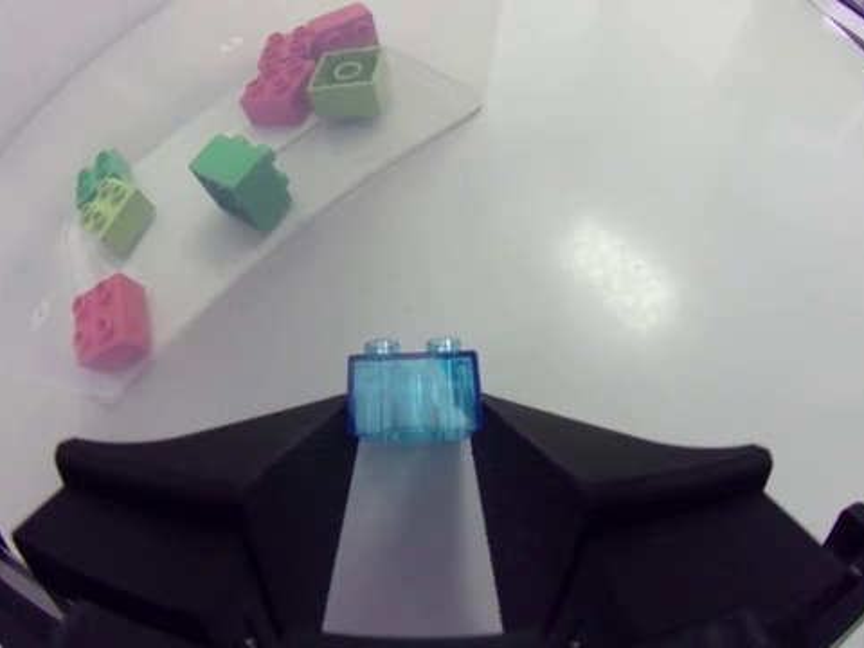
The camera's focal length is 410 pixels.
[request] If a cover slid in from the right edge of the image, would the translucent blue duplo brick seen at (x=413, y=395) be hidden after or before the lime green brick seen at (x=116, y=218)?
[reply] before
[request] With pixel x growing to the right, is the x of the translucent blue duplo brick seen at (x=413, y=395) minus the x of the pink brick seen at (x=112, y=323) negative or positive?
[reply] positive
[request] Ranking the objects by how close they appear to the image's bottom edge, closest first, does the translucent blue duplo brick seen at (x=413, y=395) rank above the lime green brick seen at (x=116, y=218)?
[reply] yes
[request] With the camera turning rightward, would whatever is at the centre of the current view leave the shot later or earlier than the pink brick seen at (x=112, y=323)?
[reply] later
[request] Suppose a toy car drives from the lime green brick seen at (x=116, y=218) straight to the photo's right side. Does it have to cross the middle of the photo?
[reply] yes
